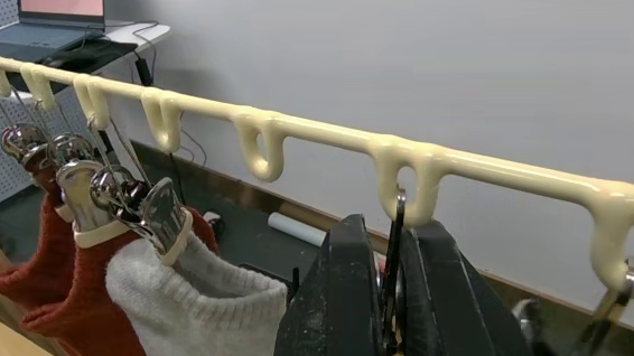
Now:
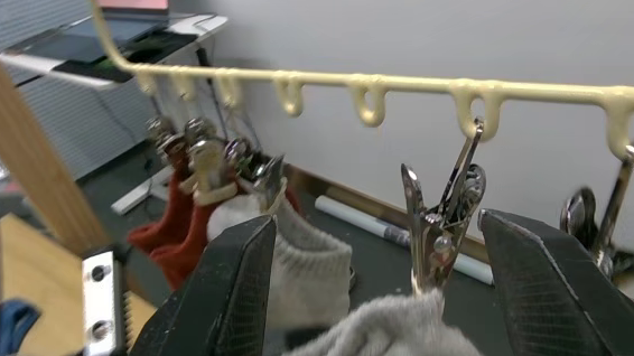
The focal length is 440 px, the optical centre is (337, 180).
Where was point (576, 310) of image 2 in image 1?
on the gripper
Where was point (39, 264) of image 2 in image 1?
out of view
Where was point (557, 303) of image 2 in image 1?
on the gripper
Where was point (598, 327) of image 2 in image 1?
on the gripper
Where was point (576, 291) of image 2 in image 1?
on the gripper
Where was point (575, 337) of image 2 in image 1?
on the gripper
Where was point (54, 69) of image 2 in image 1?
out of view
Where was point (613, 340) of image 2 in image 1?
on the gripper
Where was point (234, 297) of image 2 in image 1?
on the gripper
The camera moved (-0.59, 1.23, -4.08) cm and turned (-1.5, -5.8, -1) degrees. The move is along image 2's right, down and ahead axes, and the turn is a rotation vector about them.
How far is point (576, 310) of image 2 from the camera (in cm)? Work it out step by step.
Match in image 1: it moves with the camera, so can't triangulate
Depth by eye ≈ 6.5 cm
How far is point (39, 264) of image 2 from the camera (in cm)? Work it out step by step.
Match in image 1: out of view, so can't triangulate
Depth by eye ≈ 51.1 cm
